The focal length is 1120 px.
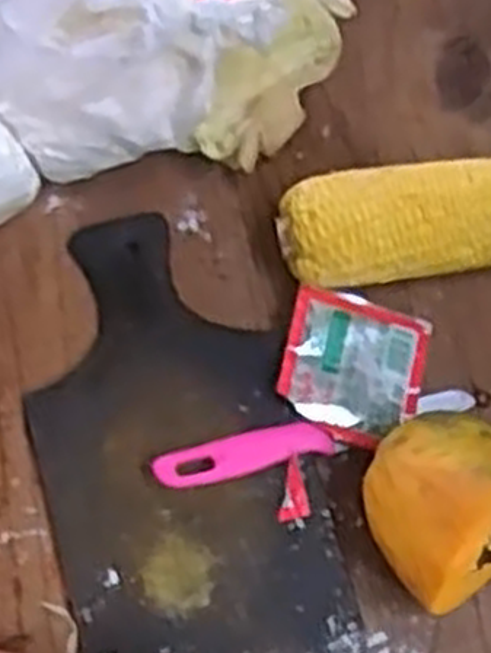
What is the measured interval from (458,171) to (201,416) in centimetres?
19.1

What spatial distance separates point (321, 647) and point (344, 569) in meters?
0.04

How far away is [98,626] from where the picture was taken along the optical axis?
574mm

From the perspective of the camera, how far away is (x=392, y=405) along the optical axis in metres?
0.61

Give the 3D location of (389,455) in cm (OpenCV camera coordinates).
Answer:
(7.1, 6.4, 54.8)

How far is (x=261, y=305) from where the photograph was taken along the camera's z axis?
64.0 centimetres

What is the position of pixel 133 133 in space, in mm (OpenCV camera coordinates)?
(-55, -96, 594)

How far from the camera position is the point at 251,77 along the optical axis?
624 millimetres

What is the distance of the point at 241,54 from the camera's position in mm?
615

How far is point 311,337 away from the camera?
1.995 ft

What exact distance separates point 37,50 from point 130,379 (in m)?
0.17

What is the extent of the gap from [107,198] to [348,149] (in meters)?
0.14

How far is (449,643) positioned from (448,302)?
0.19m

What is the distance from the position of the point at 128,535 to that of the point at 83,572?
0.03m

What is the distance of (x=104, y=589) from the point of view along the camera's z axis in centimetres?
57.9

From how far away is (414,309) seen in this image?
2.102ft

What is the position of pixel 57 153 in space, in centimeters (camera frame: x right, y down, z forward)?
(-9.6, -8.8, 61.4)

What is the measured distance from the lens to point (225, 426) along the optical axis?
1.983 feet
